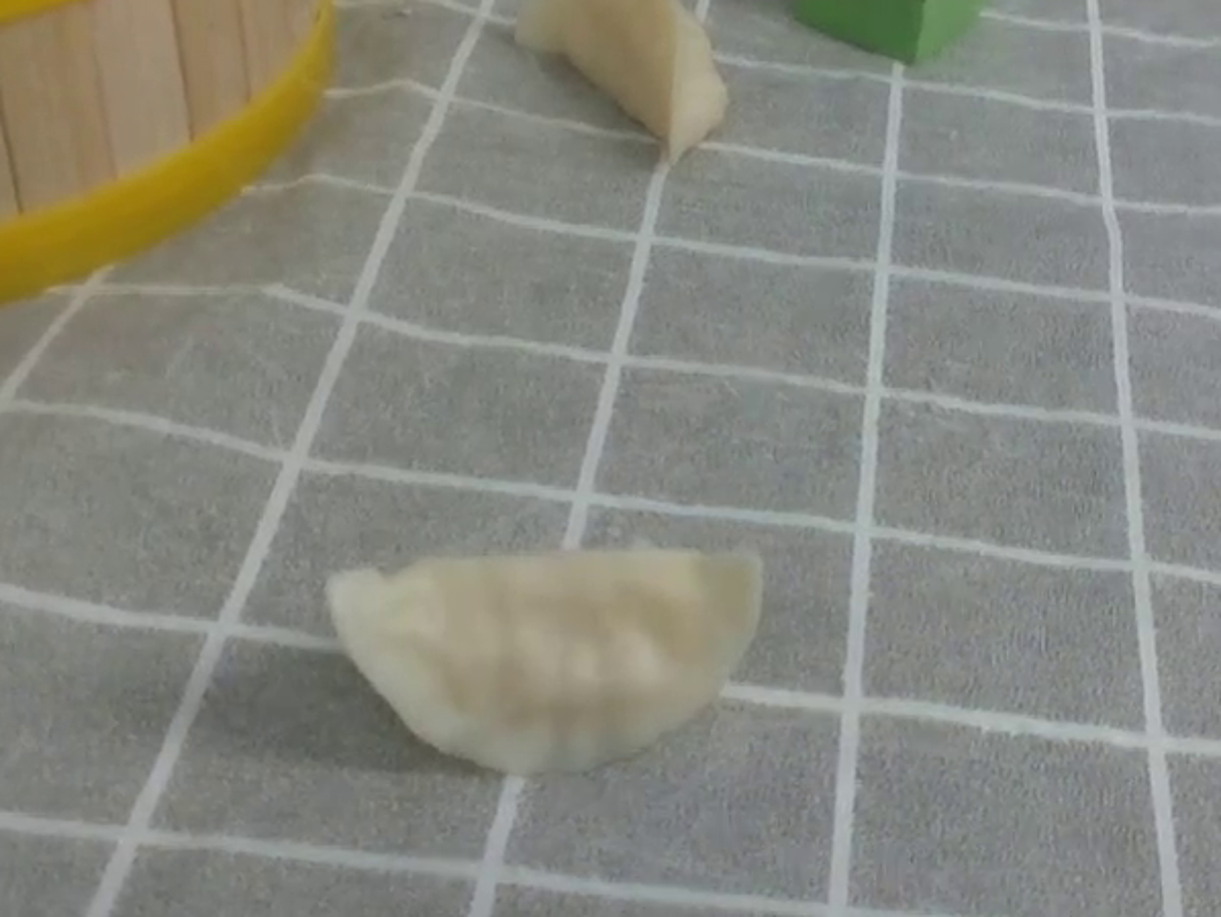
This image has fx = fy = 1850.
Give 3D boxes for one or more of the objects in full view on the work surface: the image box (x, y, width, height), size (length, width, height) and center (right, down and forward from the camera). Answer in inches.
- white half-round piece: [327, 549, 435, 227]; [2.3, 0.8, 0.9]; [-0.3, 1.2, 10.6] in

